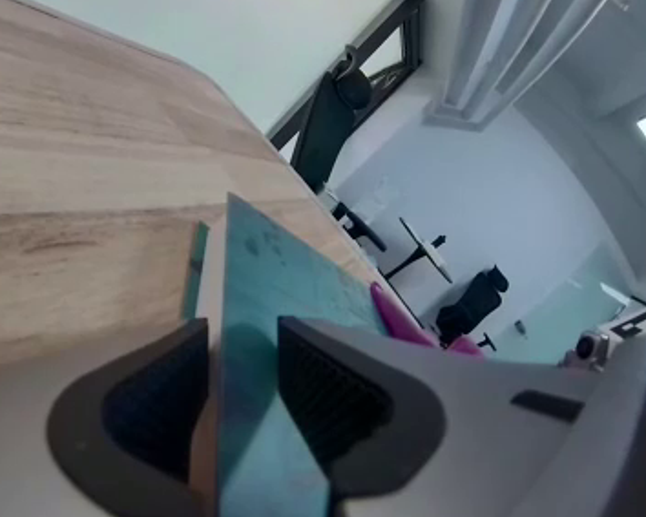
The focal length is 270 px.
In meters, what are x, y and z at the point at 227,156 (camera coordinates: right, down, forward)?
(-0.108, -0.117, 0.288)

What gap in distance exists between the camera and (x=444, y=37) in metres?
1.430

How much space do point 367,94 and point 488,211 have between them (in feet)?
8.197

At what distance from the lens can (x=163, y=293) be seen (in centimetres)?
12.6

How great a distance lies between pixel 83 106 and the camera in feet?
0.420

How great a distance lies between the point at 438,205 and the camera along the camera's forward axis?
300.8 cm

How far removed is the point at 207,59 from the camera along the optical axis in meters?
0.737

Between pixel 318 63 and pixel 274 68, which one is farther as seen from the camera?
pixel 318 63

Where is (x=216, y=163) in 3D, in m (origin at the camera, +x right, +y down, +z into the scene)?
(-0.107, -0.096, 0.254)

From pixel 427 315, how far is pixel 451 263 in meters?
0.606

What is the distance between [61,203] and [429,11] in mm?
2032

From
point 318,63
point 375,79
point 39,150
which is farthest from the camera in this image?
point 375,79

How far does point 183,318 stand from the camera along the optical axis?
0.423 feet

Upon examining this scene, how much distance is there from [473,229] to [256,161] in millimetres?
3170

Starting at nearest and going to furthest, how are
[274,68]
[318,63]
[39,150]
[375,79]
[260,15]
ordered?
[39,150]
[260,15]
[274,68]
[318,63]
[375,79]

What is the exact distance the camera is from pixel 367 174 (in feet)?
8.394

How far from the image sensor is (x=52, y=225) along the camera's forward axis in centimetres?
8.4

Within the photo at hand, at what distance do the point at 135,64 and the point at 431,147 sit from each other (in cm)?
316.1

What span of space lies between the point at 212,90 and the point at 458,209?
10.092 ft

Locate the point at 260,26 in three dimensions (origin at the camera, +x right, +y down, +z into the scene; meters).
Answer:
(-0.184, -0.852, 0.772)

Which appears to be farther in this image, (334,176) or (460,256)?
(460,256)

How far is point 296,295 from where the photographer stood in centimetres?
15.4
